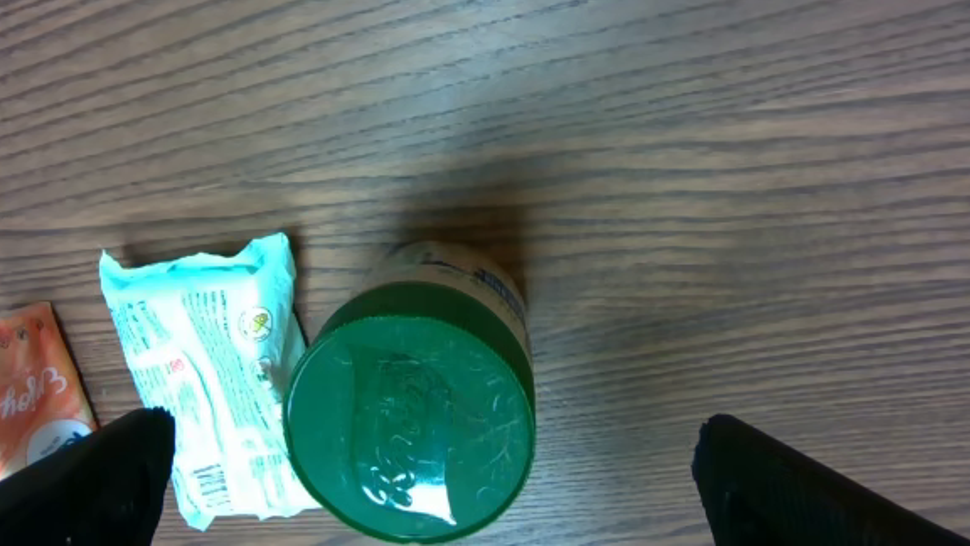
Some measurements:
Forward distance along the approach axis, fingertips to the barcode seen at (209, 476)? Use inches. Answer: 3.6in.
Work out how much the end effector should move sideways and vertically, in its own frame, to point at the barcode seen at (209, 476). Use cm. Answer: Left: 9.6cm; down: 11.2cm.
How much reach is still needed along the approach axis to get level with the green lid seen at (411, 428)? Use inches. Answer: 1.2in.
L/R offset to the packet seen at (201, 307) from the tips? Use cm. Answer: Left: 8.7cm.
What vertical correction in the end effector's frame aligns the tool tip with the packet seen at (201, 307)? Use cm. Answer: Down: 3.4cm.
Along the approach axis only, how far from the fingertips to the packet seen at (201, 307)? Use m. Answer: 0.098m.
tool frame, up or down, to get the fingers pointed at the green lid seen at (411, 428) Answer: Down.
